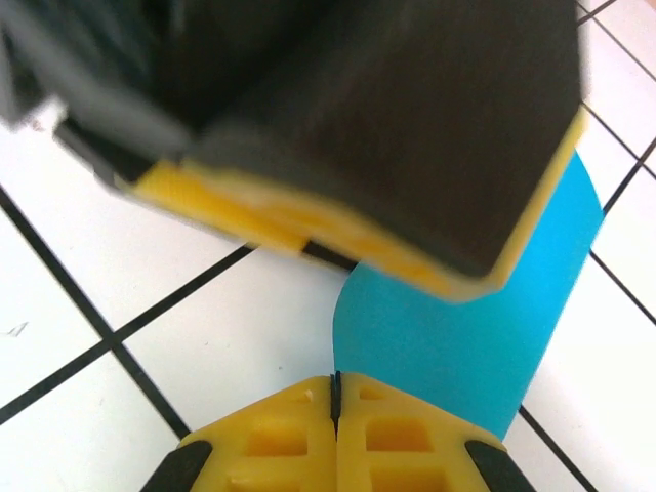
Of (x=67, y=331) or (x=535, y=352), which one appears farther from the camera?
(x=535, y=352)

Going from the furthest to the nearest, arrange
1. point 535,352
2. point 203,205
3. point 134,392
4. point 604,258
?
point 604,258
point 535,352
point 134,392
point 203,205

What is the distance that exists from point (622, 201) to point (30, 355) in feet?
0.970

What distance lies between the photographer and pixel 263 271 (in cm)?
15.1

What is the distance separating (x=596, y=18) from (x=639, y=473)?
1.074 feet

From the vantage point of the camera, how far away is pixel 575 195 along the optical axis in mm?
207

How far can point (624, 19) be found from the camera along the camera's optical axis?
13.20 inches

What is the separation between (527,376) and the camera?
0.539 feet

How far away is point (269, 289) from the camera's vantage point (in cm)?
14.9

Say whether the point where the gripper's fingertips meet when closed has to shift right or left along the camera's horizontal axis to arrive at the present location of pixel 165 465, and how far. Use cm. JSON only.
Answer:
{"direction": "left", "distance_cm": 2.6}

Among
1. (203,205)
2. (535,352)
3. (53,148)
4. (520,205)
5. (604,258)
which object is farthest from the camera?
(604,258)

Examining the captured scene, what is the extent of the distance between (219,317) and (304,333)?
0.031 metres

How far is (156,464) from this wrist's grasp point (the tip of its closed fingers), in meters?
0.064

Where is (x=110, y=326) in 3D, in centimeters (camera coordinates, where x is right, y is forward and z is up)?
(-6.9, 12.7, -2.4)

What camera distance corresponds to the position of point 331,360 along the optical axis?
0.146 m

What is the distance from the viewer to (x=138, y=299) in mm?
133

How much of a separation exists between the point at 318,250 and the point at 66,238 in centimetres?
8.8

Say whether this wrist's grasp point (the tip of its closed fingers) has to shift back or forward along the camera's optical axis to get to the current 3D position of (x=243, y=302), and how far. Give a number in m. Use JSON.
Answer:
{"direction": "forward", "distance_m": 0.051}

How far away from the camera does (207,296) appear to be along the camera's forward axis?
14.1 cm

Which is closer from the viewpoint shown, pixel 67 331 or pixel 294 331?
pixel 67 331

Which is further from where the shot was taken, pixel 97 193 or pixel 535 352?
pixel 535 352

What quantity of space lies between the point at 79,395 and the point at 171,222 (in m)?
0.062

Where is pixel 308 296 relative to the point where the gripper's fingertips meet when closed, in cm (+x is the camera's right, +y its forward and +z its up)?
(-0.9, 5.9, 1.7)

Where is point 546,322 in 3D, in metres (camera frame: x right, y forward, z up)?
(0.096, 0.176, -0.031)

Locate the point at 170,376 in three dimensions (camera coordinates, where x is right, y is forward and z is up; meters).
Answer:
(-0.050, 0.127, -0.040)

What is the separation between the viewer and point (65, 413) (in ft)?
0.377

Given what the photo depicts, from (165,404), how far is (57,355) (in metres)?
0.035
